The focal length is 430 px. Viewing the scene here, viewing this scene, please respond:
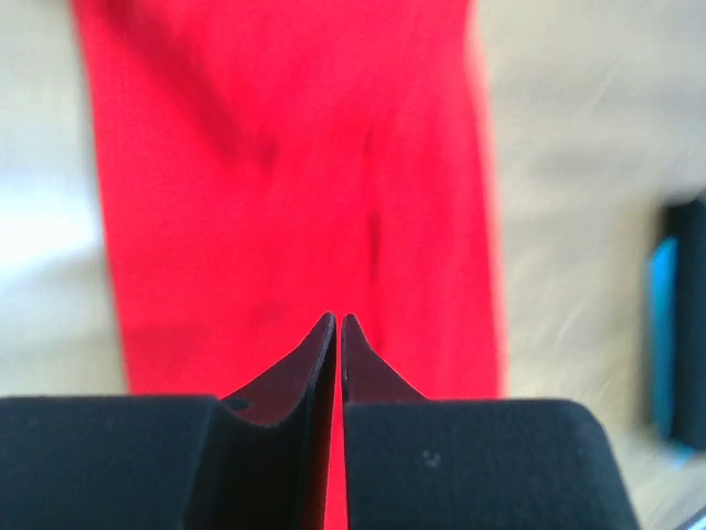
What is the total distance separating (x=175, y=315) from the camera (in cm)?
21.9

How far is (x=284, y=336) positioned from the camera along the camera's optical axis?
24.9 centimetres

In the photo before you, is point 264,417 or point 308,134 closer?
point 264,417

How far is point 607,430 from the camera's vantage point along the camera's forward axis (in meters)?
0.40

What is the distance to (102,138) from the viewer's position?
7.76 inches

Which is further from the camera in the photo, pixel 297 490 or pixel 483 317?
pixel 483 317

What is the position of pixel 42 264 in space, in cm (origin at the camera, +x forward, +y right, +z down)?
(19.1, -14.0, -0.3)

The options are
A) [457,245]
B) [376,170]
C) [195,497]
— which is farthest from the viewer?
[457,245]

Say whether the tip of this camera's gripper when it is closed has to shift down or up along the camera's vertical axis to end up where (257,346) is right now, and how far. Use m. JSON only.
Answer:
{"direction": "down", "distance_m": 0.023}

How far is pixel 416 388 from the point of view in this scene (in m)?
0.29

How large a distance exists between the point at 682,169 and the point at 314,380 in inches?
20.04

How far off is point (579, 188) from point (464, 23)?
16.7 centimetres

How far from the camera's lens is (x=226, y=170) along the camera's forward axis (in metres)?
0.23

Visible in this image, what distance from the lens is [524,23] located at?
1.070 feet

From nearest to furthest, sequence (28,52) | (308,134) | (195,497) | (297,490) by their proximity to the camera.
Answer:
1. (195,497)
2. (297,490)
3. (28,52)
4. (308,134)

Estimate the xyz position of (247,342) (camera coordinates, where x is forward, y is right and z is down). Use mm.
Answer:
(238, -60, 40)

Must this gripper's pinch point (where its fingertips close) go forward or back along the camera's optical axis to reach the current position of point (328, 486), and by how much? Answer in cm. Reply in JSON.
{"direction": "back", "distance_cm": 9.3}

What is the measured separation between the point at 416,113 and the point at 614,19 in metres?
0.25

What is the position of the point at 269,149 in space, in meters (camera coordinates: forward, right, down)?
(0.236, -0.047, -0.066)

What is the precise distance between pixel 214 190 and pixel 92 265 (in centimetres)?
6.8

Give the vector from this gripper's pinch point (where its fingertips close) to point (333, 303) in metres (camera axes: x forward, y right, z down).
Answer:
(0.114, -0.007, 0.001)

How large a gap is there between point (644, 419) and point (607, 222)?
205 mm

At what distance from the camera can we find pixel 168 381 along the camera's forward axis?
8.59 inches

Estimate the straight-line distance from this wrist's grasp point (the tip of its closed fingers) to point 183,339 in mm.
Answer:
111

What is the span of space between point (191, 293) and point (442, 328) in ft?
0.54

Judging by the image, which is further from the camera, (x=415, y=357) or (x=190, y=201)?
(x=415, y=357)

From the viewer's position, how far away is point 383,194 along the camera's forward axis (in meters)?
0.28
